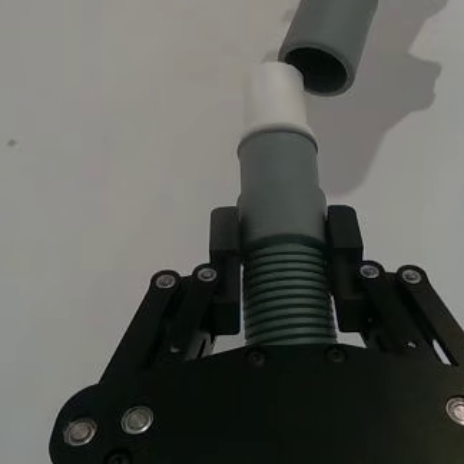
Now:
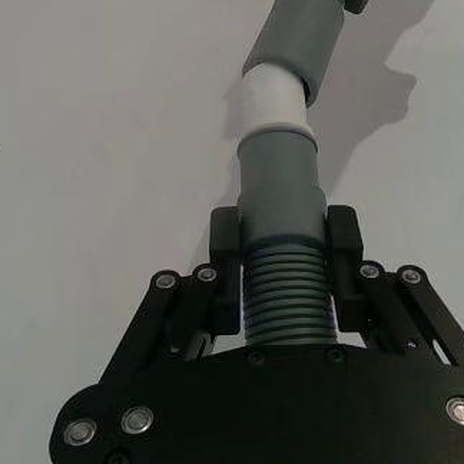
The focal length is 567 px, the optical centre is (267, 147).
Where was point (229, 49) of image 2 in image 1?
[240, 41]
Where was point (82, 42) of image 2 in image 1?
[94, 36]
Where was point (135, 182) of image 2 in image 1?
[148, 173]
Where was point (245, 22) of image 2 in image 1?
[256, 14]
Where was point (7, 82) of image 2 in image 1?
[22, 76]
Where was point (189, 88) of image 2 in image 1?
[201, 80]
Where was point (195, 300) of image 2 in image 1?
on the gripper
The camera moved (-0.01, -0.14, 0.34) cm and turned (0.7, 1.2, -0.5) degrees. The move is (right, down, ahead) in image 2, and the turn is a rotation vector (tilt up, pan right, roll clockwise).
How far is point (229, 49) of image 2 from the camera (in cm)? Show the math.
In image 1: (240, 41)
Lens distortion: small
Corrected for the turn = (240, 41) rotated by (-0.7, -1.2, 0.5) degrees = (229, 48)
Shift in y = 48 - 49 = -1 px, too small to triangulate
Depth by eye ~ 41.6 cm
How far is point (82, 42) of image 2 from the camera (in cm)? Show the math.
In image 1: (94, 36)
Lens distortion: small
Corrected for the turn = (94, 36) rotated by (-0.7, -1.2, 0.5) degrees = (82, 41)
Shift in y = 41 - 42 = -1 px, too small to triangulate
Depth by eye ~ 45.2 cm
